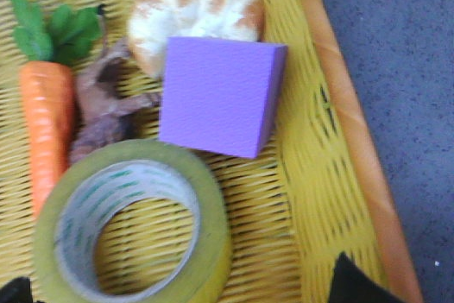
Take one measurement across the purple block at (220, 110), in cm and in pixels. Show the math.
Actual size ≈ 6.1 cm
Edges: (216, 153), (227, 40)
Size in the image = √((227 − 216)² + (153 − 40)²) = 114 px
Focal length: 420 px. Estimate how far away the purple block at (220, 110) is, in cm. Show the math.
Distance from the camera = focal length × actual size / size in the image = 420 × 6.1 / 114 = 22.5 cm
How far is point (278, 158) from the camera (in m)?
0.282
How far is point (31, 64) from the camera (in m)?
0.309
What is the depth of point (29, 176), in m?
0.323
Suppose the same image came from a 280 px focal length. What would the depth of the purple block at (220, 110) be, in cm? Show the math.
Distance from the camera = focal length × actual size / size in the image = 280 × 6.1 / 114 = 15.0 cm
